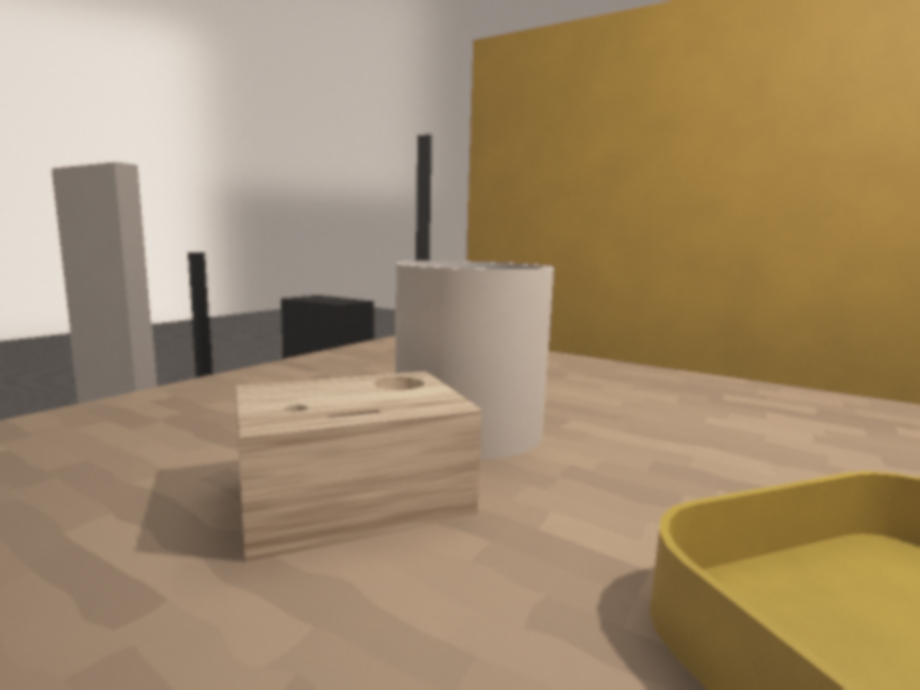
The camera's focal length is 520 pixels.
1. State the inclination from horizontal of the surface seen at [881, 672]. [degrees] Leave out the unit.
0
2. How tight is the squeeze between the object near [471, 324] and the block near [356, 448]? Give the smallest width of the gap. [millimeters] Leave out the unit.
4
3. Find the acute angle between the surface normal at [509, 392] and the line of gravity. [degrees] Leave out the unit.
90
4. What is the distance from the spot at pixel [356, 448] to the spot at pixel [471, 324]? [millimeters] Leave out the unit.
98
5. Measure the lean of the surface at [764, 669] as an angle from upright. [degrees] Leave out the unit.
0
